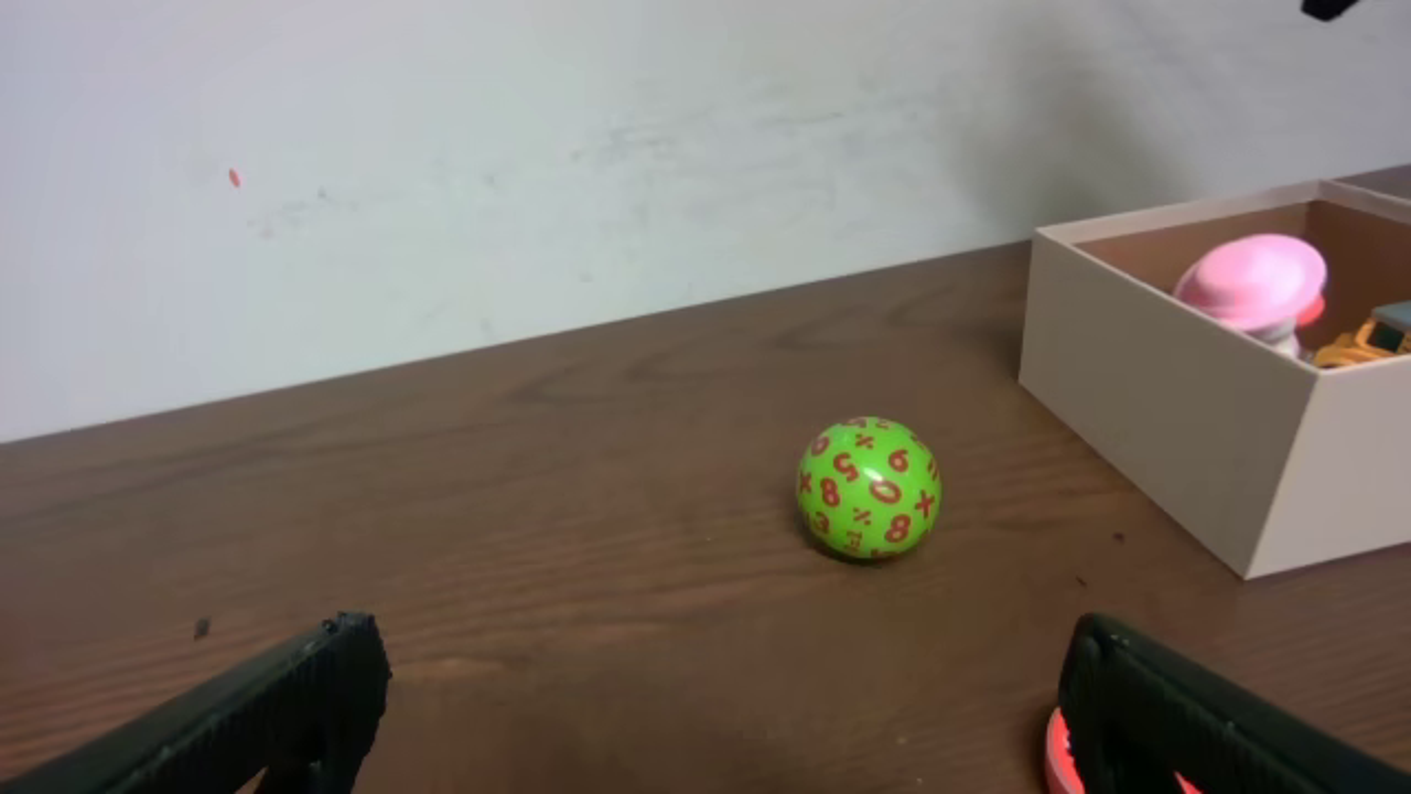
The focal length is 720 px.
**Question:** Looking through the camera, which side of the truck does the ball sit on, right or left?
**Answer:** left

**Question:** Scanning the photo bottom row first and moving up, which gets encountered earlier, the pink toy or the ball?
**Answer:** the ball

**Question:** If I push the pink toy from its right side, will it move toward the centre or away from the centre of the photo?
**Answer:** toward the centre

**Question:** Cropping in from just one edge, from which edge, bottom or top, would the pink toy survive longer than the ball?
**Answer:** bottom

**Question:** If this photo were rotated 180 degrees, which side of the ball would the truck be on: left or right?
**Answer:** left

**Question:** Which half of the frame is the better place to drop a tool that must not touch the pink toy, right or left?
**Answer:** left

